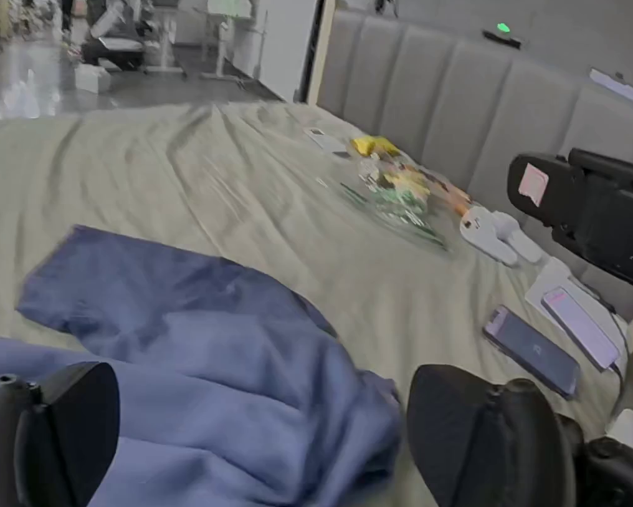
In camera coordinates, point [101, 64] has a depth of 2.87 m.
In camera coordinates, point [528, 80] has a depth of 0.60 m.
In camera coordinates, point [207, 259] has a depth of 0.42 m.
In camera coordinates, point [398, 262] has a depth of 0.53 m.
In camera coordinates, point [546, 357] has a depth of 0.42 m.
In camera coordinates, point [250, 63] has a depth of 3.43 m.
